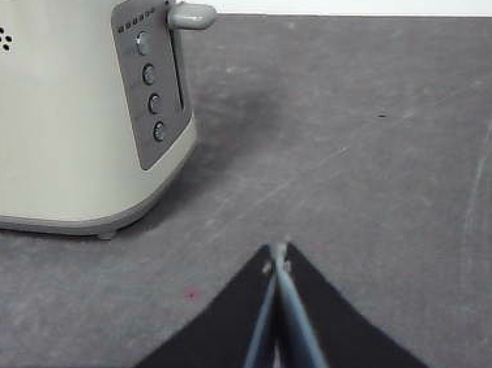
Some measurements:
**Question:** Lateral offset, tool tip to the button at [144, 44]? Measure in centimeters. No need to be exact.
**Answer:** From here, 8cm left.

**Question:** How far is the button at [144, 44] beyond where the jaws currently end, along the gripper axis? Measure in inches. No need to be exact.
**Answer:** 10in or so.

